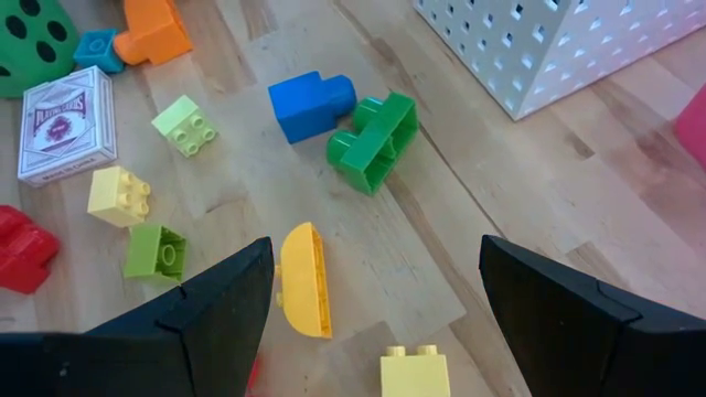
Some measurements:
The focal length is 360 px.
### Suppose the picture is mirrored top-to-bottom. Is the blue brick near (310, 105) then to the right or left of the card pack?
right

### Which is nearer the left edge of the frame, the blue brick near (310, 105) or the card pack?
the card pack

